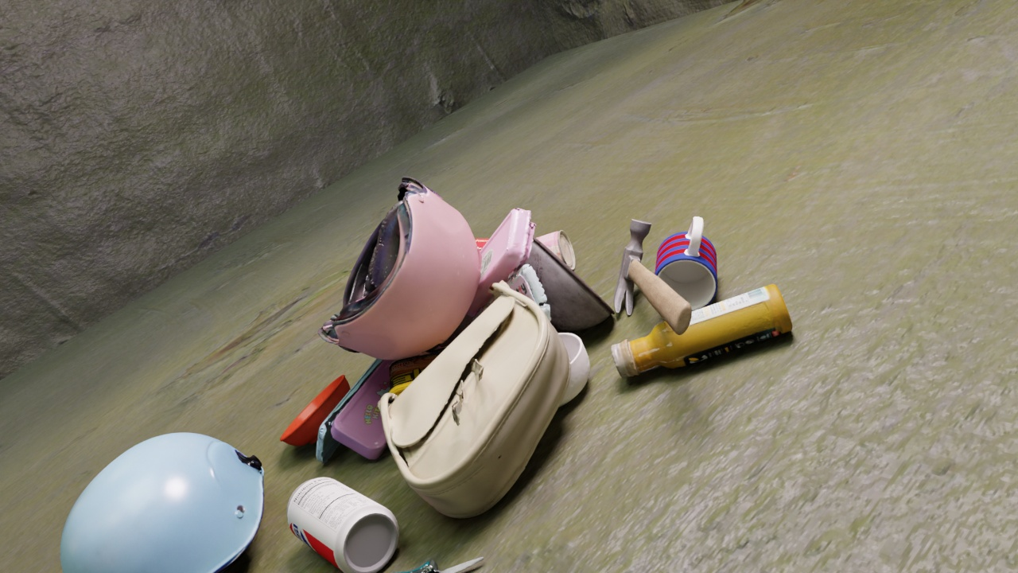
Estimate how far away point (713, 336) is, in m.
0.760
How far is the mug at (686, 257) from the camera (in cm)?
89.3
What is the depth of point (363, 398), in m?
0.950
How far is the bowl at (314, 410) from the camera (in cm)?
101.2
